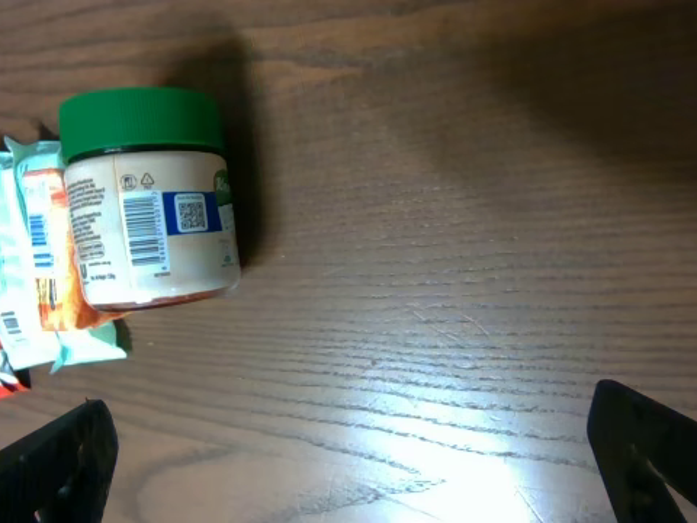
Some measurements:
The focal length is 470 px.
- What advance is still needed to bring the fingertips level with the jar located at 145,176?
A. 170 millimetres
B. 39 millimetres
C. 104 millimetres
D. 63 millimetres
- C
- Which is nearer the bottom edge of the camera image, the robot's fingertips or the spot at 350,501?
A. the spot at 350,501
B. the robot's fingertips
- A
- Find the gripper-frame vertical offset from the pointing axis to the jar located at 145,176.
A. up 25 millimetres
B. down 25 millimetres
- A
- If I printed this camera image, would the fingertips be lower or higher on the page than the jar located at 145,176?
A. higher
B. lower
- B
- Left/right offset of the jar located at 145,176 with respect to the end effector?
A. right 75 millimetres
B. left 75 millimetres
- B
